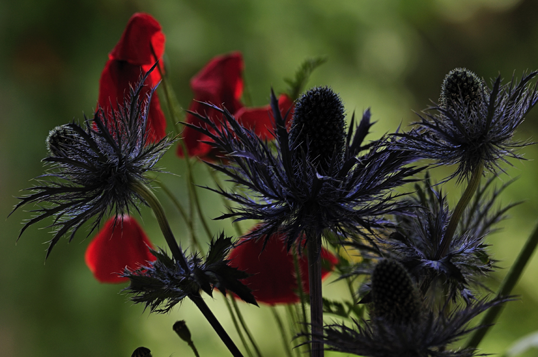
The estimated depth of the dark thistle head seen at 96,166 from the camera is 26 cm.
From the viewpoint of this photo, the red petal seen at 273,270 is 32 cm away.
The camera sees the flower stem seen at 460,211 at a depth of 26 cm.
In this photo, of the point at 405,285 and the point at 306,112, the more distant one is the point at 306,112.
Measured point to point, the point at 213,282 and the dark thistle head seen at 96,166 are 6 cm apart.
In this image, the depth of the point at 213,282 is roughly 25 cm.
From the viewpoint of this photo, the point at 98,255 is 33 cm away.
